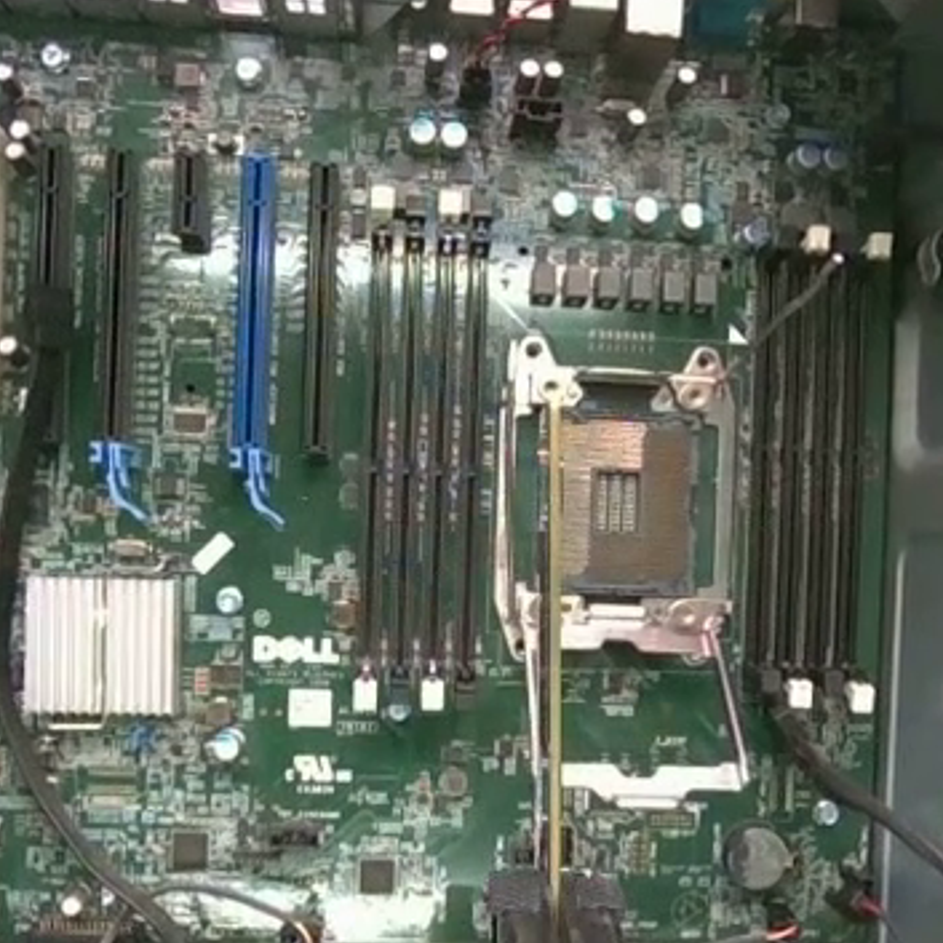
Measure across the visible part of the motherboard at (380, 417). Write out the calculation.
Actual size ≈ 28.9 cm
Endpoints: (374, 942), (385, 33)
Size in pixels = √((385 - 374)² + (942 - 33)²) = 909 px
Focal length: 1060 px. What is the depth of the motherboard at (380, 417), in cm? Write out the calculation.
Distance = focal length × actual size / size in pixels = 1060 × 28.9 / 909 = 33.7 cm
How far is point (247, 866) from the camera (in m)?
0.331
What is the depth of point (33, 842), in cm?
32.4
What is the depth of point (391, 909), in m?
0.336
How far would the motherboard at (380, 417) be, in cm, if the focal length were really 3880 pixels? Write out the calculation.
Distance = focal length × actual size / size in pixels = 3880 × 28.9 / 909 = 123.4 cm
